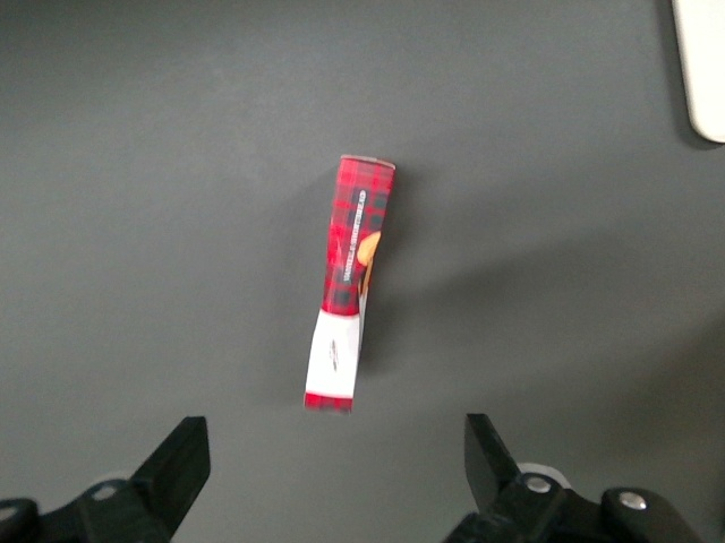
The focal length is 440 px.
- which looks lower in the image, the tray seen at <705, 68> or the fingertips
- The fingertips are lower in the image.
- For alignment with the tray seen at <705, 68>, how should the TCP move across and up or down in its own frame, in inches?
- Go 12.3 in right and 7.7 in up.
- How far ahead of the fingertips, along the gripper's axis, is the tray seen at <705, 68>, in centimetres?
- 25.6 cm more.
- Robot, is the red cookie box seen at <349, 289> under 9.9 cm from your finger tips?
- No.
